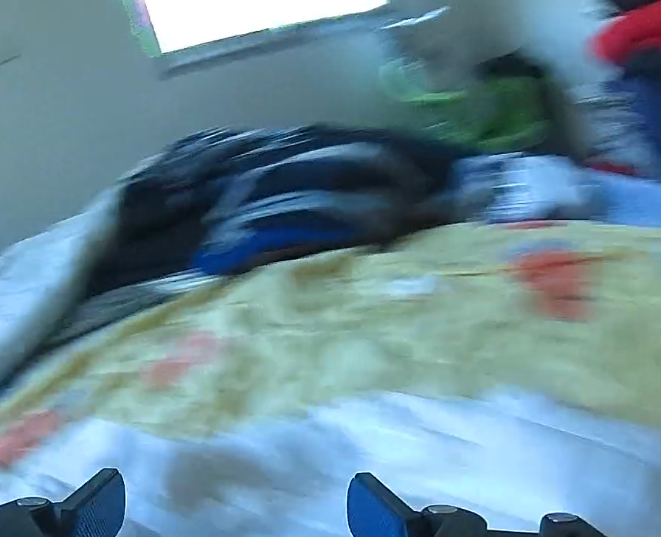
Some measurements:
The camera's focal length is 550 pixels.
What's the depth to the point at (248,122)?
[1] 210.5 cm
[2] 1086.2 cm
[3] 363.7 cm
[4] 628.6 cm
[1] 210.5 cm
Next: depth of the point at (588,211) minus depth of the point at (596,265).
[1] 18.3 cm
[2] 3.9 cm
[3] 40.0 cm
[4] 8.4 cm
[1] 18.3 cm
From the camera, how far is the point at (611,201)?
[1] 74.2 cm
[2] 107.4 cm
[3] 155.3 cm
[1] 74.2 cm
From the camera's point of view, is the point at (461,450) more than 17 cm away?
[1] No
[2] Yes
[2] Yes
